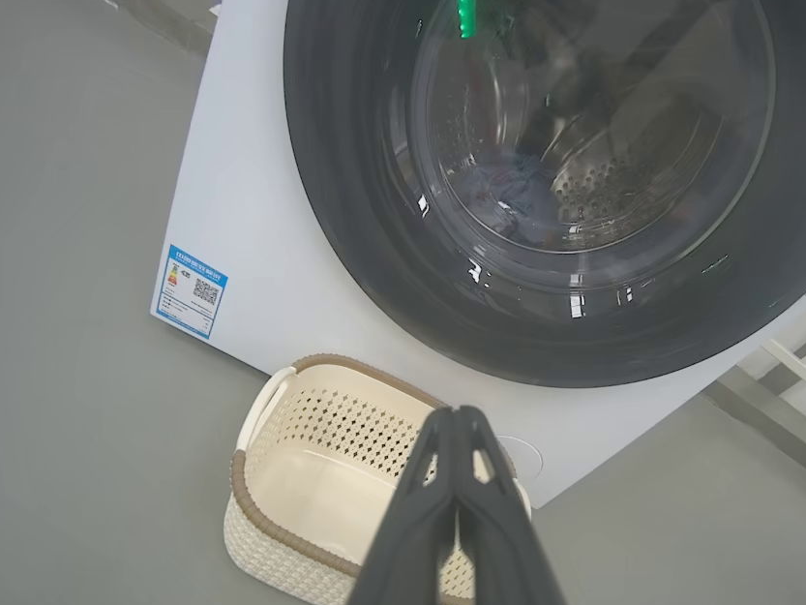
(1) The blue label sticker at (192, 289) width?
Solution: 2.8 inches
